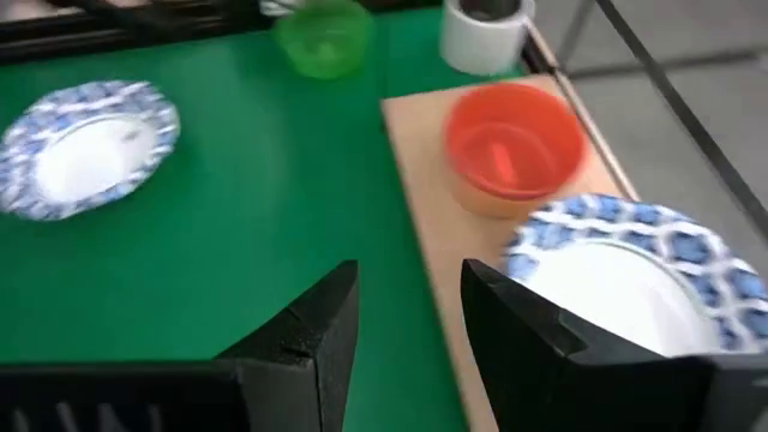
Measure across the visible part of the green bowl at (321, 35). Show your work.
Actual size ≈ 12.0 cm
Edge pixels: (275, 40), (370, 40)
Apparent size = 370 - 275 = 95 px
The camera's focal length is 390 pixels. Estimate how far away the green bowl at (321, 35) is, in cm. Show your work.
Depth = focal length · actual size / apparent size = 390 · 12.0 / 95 = 49.3 cm
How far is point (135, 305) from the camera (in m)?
0.370
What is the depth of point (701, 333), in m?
0.257
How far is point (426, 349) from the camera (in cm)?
34.5
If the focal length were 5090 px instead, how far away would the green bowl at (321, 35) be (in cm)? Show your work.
Depth = focal length · actual size / apparent size = 5090 · 12.0 / 95 = 642.9 cm
